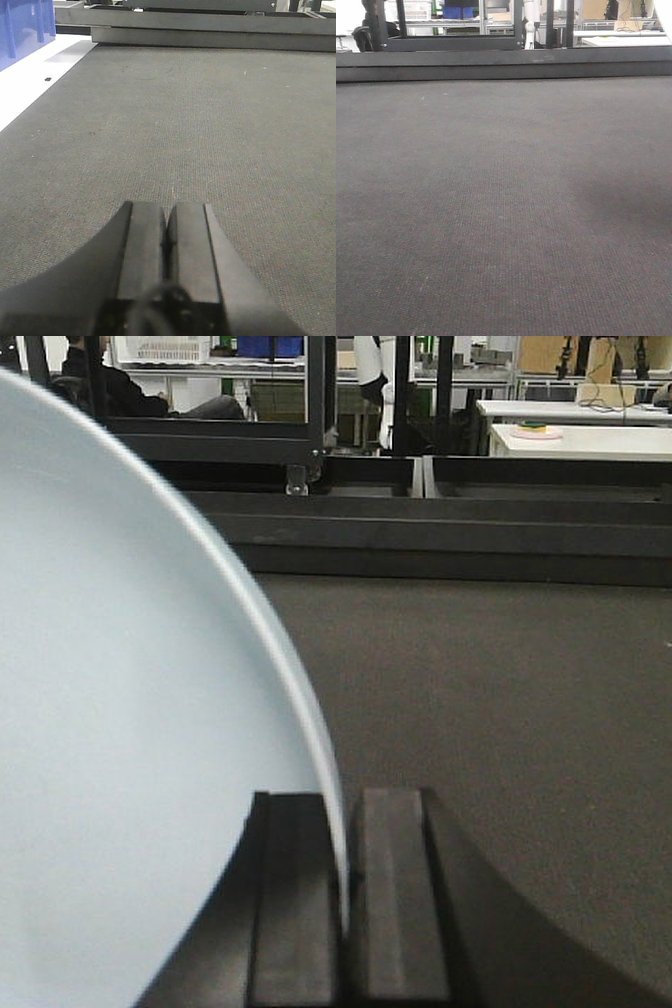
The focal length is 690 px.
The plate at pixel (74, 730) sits 17 cm from the camera.
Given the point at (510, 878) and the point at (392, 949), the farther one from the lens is the point at (510, 878).
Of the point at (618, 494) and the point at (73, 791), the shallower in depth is the point at (73, 791).
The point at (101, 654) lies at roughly 16 cm from the camera.
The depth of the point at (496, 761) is 57 cm.
